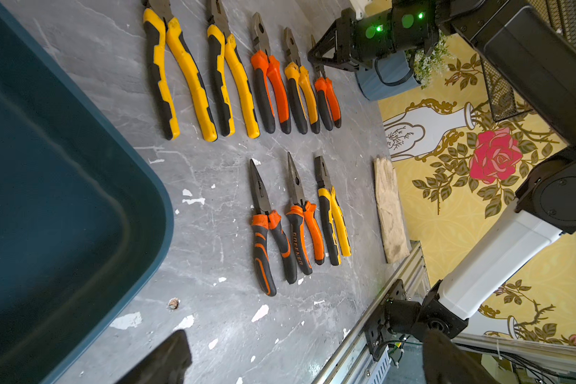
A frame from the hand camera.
Is the yellow-and-black pliers near (331,212) beyond where the jaws end up after a 6 inches advance along their pointing direction? True or false?
Answer: True.
How far across, left or right, is the yellow-and-black pliers near (331,212) from the jaws? Tell me briefly.
Answer: About 1.9 inches right.
How far sideways must you move the gripper to be aligned with the yellow handle near (173,38)? Tell me briefly.
Answer: Maybe 5.2 inches left.
How far should I advance the hand so its fingertips are level with the yellow handle near (173,38)? Tell me briefly.
Answer: 9.1 inches in the pointing direction.
